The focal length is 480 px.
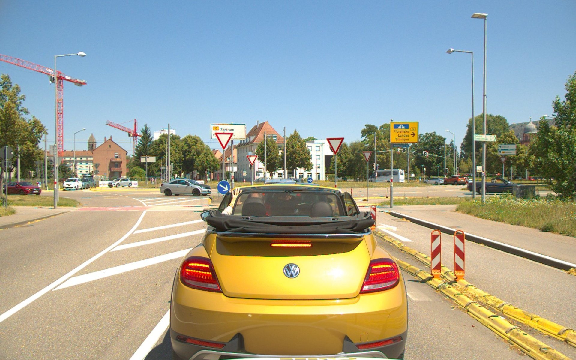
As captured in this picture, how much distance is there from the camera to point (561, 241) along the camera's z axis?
1114 cm

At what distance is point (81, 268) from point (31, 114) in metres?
32.9

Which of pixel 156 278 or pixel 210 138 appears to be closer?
pixel 156 278

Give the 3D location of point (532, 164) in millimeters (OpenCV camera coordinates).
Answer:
(11757, -568, 23803)

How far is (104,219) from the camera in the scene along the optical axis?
1996 cm

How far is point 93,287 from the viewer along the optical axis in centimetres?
695

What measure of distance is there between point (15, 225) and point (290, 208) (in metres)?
16.4

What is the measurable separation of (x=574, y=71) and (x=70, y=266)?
78.7ft

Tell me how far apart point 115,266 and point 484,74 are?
1772cm

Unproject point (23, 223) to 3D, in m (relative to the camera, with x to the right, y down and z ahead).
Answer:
(-10.13, 1.67, 18.24)

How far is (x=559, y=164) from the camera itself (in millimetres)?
23238

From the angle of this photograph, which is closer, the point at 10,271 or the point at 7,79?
the point at 10,271

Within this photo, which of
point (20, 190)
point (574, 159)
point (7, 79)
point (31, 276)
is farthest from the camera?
point (20, 190)

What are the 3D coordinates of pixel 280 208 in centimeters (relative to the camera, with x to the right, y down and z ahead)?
(-11, 28, 461)

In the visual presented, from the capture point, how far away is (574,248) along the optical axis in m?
9.95

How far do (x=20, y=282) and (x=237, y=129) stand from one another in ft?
60.6

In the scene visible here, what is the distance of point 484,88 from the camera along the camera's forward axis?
68.5ft

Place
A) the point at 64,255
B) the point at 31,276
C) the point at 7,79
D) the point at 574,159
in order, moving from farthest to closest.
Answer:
the point at 7,79
the point at 574,159
the point at 64,255
the point at 31,276

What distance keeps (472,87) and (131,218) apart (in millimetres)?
24181

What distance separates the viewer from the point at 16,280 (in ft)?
25.0

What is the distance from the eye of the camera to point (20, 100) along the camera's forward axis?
36.0 meters

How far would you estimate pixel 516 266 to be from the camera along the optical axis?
8.72 m

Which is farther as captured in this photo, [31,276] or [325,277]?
[31,276]
